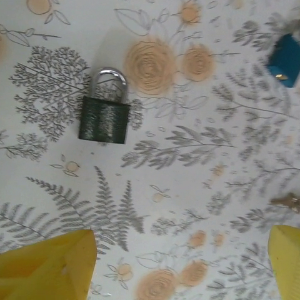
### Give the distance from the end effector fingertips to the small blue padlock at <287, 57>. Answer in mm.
207

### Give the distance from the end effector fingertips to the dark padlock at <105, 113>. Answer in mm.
103

